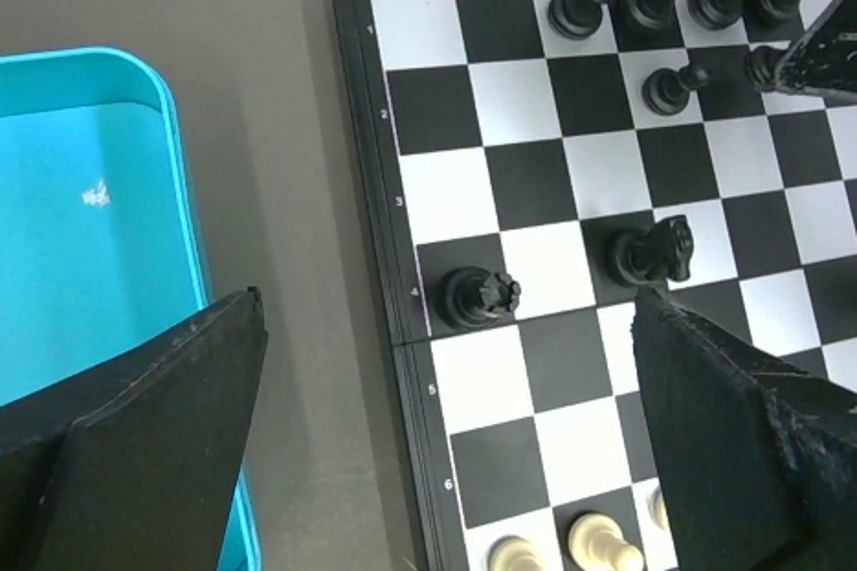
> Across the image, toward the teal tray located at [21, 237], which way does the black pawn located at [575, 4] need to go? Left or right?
left
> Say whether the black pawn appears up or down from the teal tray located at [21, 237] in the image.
up
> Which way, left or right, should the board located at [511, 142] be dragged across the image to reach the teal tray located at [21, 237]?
left
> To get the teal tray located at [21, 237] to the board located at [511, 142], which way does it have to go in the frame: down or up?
up
